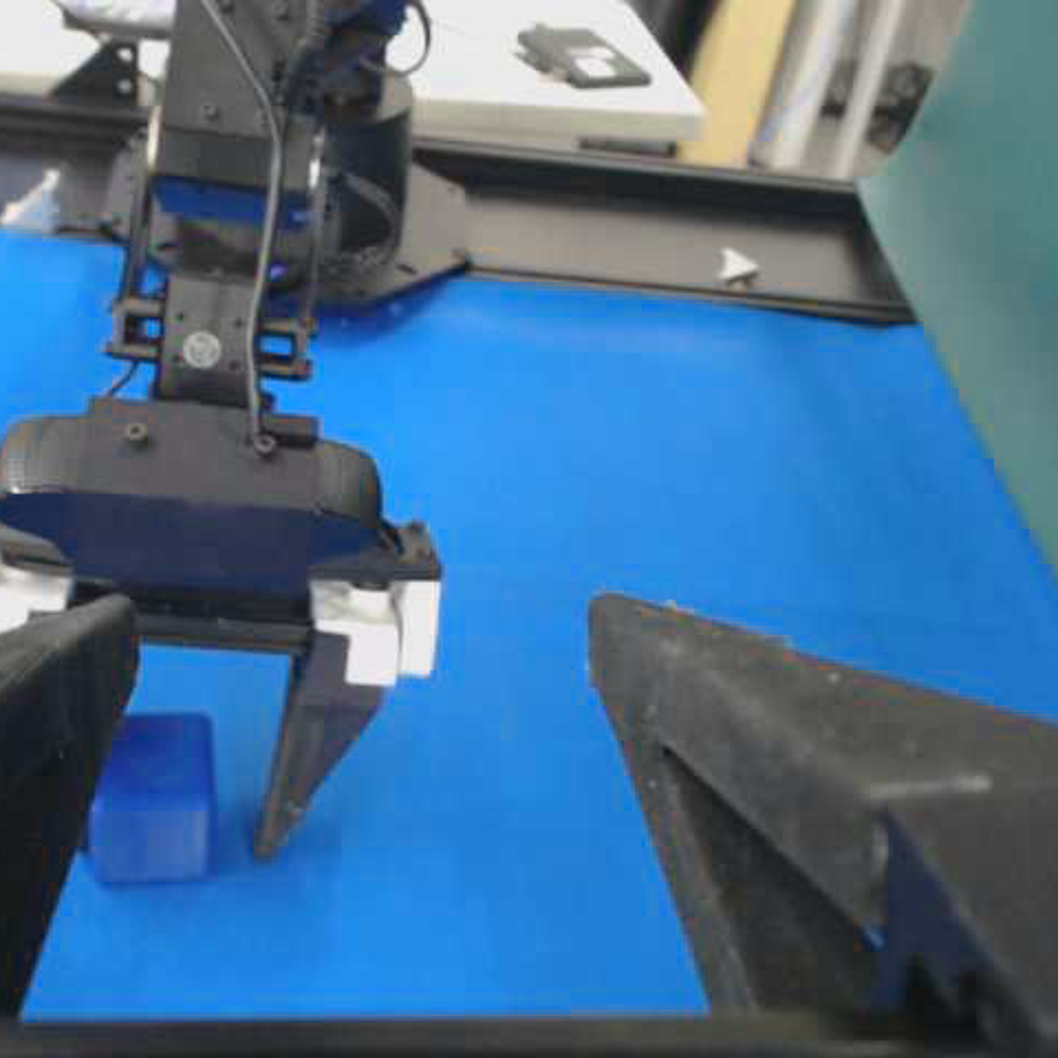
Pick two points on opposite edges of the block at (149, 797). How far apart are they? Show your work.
Real span ≈ 5.2 cm
Opposite edges: (149, 715), (149, 882)
Span in the image = 882 - 715 = 167 px
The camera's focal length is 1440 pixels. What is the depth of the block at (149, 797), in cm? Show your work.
Distance = focal length × real span / span in the image = 1440 × 5.2 / 167 = 44.8 cm
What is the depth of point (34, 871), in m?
0.13
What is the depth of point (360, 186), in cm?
71.8
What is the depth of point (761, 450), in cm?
68.9
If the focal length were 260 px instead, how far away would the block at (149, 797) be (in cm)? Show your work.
Distance = focal length × real span / span in the image = 260 × 5.2 / 167 = 8.1 cm
